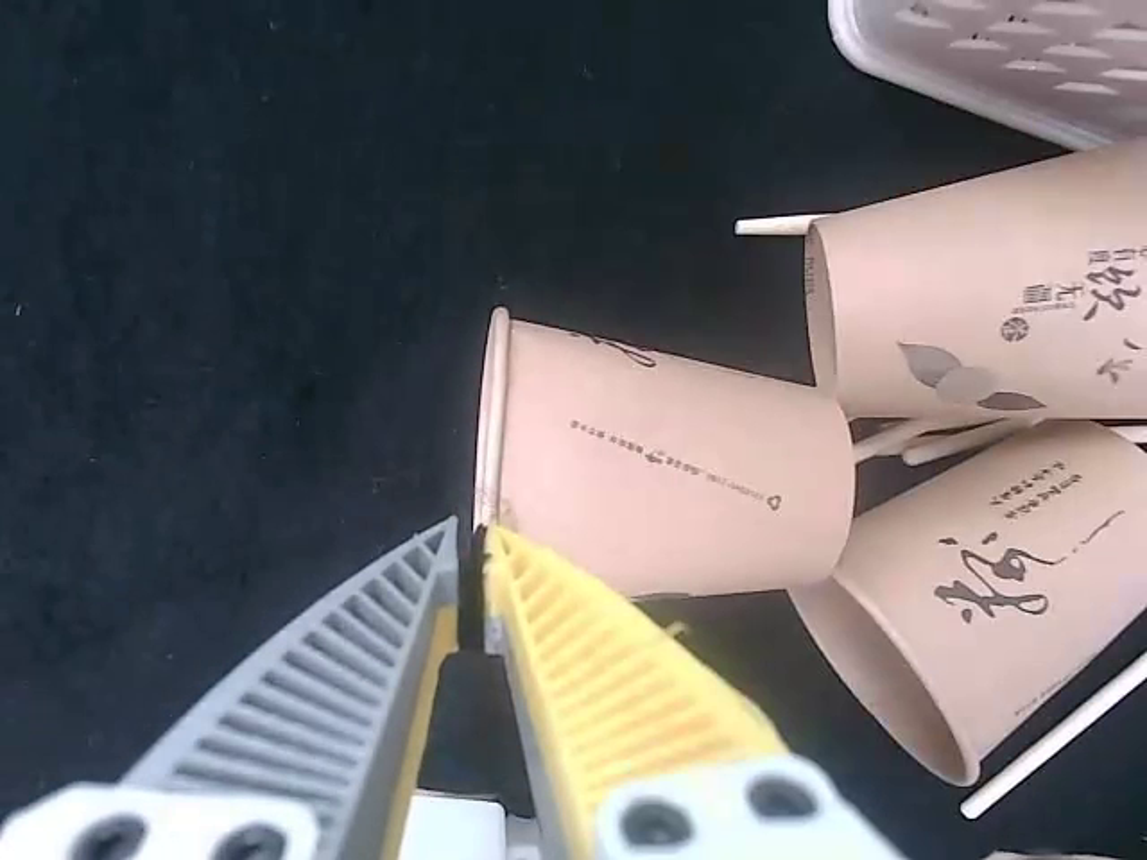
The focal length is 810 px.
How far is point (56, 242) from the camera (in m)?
0.22
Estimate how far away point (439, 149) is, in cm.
21.9
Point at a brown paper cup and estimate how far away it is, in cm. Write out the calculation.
Location: (986, 296)
Endpoints: (976, 180), (976, 414)
Size in the image = 414 - 180 = 234 px
Physical size ≈ 5.7 cm
Distance = focal length * physical size / size in the image = 810 * 5.7 / 234 = 19.7 cm
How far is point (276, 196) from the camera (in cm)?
21.9
